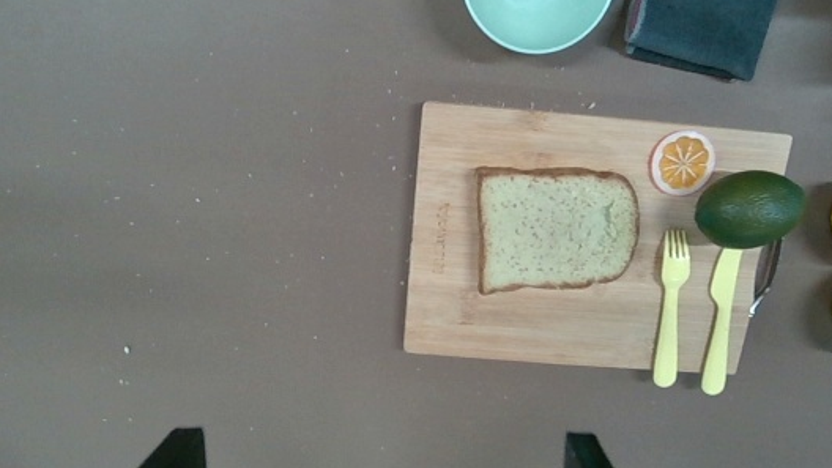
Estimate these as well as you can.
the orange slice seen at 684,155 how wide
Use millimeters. My estimate is 56 mm.
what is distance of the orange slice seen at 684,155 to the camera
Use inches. Somewhere near 21.0 in.
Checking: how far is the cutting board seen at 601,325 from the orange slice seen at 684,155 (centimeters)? My estimate is 17.5 cm.
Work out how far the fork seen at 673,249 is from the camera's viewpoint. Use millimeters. The camera is 552 mm from the fork seen at 673,249.
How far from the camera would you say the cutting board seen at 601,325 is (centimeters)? Its depth is about 58.1 cm.
